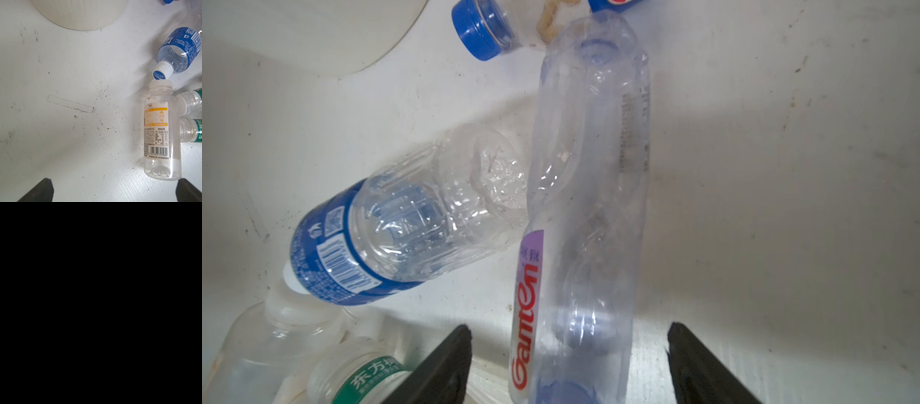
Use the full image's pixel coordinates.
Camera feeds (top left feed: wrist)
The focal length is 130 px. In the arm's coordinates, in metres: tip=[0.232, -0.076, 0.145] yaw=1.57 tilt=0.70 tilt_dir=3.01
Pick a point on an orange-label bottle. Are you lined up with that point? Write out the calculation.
Orange-label bottle: at (160, 130)
Spot straight below the gripper: (105, 162)
Offset right in the image ~ 0.080 m
Offset up in the image ~ 0.048 m
Image right, in the arm's axes = (cos(yaw), sin(yaw)) = (cos(1.57), sin(1.57)) = (0.001, 1.000)
Image up, in the arm's axes = (-sin(yaw), cos(yaw)) = (-1.000, 0.001)
Move = offset right * image right + offset up * image up = 0.080 * (0.001, 1.000) + 0.048 * (-1.000, 0.001) = (-0.048, 0.080) m
Goal = tip + move = (0.232, -0.076) + (-0.048, 0.080) = (0.184, 0.004) m
Distance to move = sqrt((-0.048)**2 + 0.080**2) = 0.093 m
Lined up (within 0.02 m)? 0.093 >= 0.02, so no
